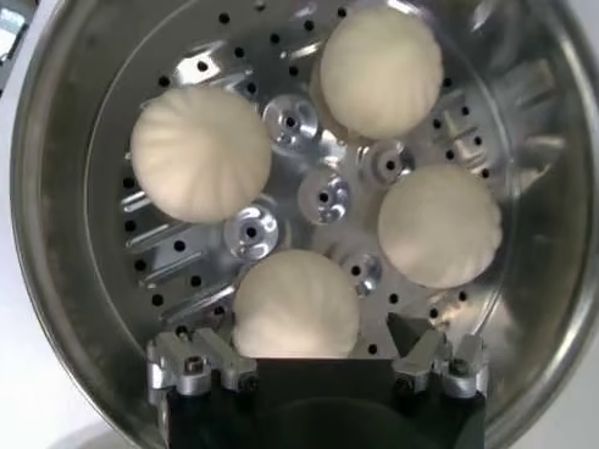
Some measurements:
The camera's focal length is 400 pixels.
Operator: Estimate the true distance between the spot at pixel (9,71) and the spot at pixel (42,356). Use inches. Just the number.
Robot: 28.2
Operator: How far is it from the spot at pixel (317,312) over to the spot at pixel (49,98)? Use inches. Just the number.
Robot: 6.6
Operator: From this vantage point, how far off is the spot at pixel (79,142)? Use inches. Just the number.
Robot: 7.9
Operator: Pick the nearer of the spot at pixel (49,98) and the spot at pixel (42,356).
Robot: spot at pixel (49,98)
